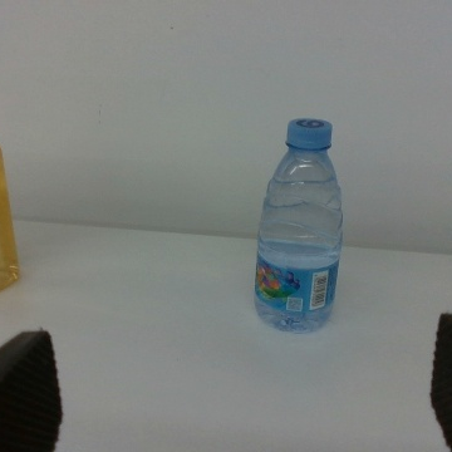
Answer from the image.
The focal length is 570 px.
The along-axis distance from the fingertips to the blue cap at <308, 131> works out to 0.324 m.
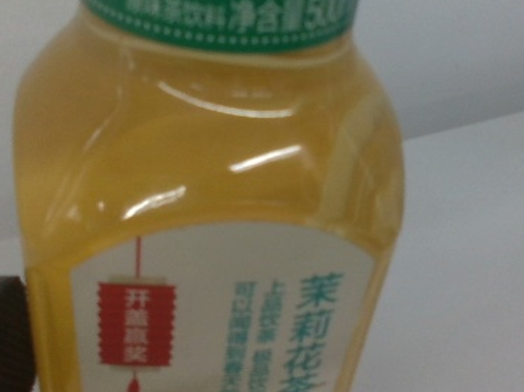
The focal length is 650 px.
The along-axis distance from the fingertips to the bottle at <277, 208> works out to 0.193 m.
